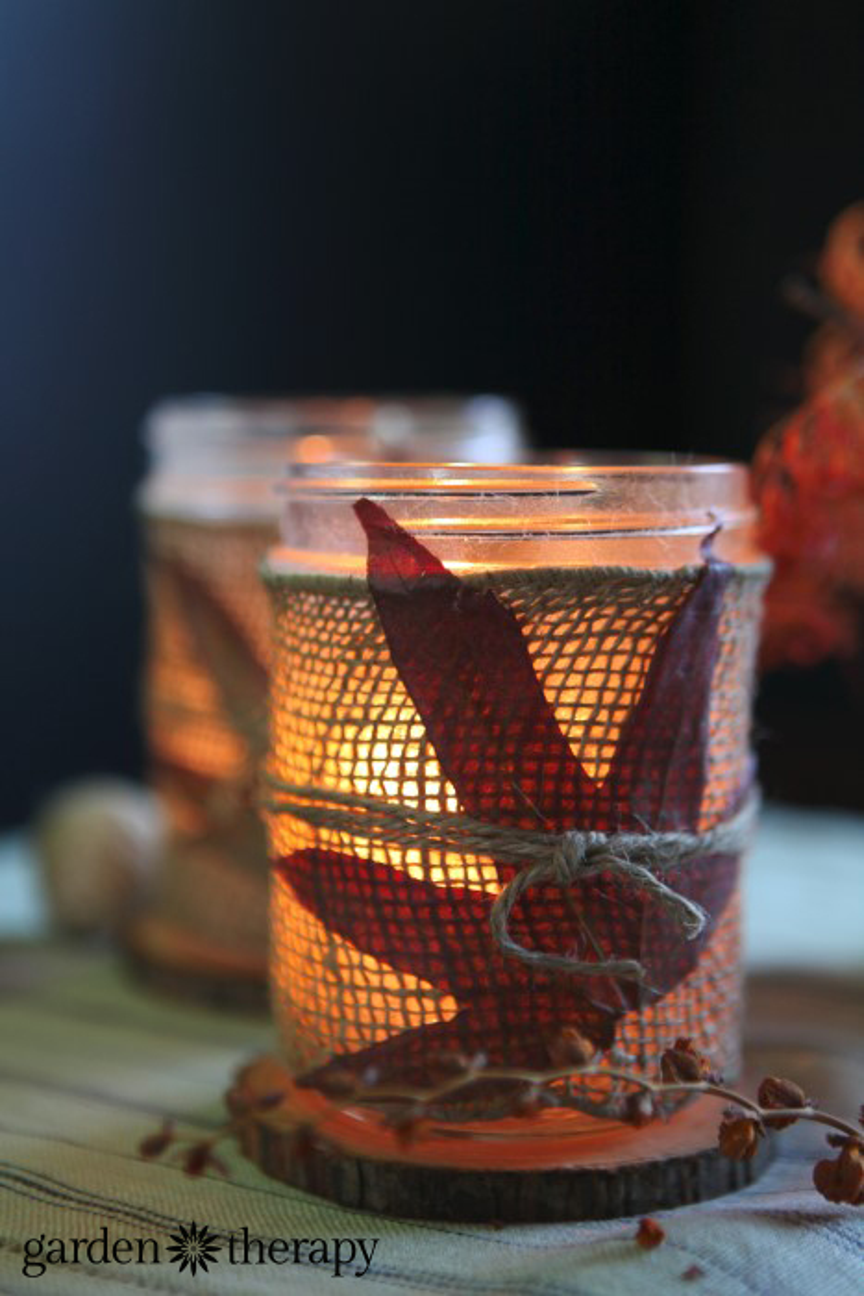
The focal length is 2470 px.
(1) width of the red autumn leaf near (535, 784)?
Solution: About 3.1 inches.
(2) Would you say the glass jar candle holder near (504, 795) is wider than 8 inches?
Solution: Nope.
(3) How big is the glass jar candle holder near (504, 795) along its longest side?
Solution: About 5.1 inches.
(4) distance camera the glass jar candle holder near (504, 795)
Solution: About 16.6 inches.
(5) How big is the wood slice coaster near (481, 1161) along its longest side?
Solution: About 3.5 inches.
